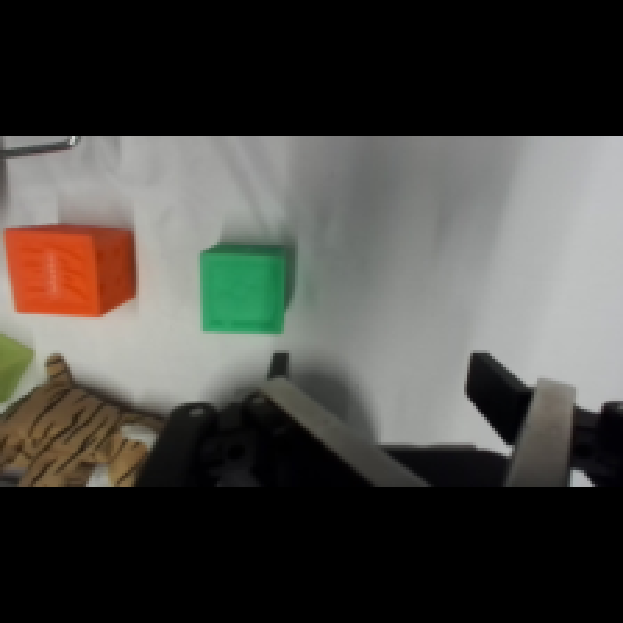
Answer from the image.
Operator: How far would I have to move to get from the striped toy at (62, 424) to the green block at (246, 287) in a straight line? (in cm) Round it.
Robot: 18 centimetres
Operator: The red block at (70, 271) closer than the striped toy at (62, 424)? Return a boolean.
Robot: true
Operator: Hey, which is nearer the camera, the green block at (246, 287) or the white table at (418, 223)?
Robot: the green block
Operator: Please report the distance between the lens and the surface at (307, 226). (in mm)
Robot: 259 millimetres
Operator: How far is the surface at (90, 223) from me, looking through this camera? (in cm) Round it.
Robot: 25 centimetres
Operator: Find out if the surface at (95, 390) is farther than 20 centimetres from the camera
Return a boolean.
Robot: true
